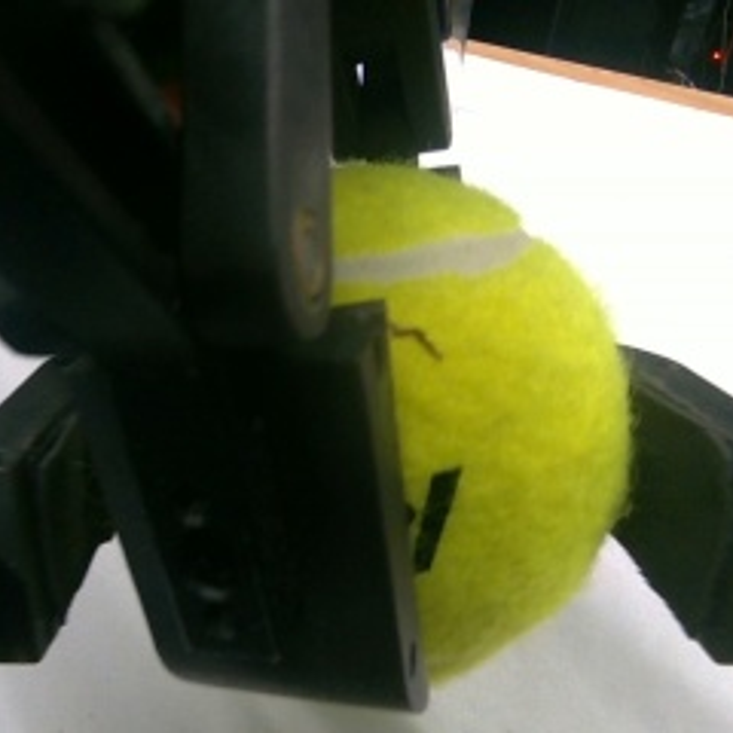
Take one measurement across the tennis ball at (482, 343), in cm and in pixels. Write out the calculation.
Real span ≈ 4.2 cm
Edge pixels: (442, 177), (549, 613)
Apparent span = √((549 - 442)² + (613 - 177)²) = 449 px
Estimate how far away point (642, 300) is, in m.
0.233
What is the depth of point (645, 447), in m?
0.075
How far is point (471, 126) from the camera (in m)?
0.368
